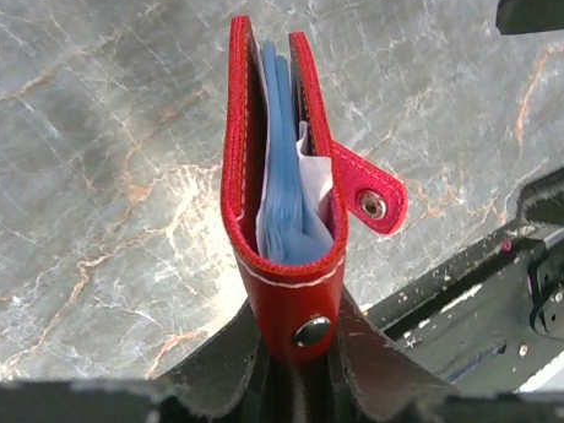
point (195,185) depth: 0.299 metres.
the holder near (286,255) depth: 0.082 metres.
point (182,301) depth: 0.305 metres.
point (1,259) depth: 0.262 metres.
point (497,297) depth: 0.420 metres.
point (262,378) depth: 0.082 metres.
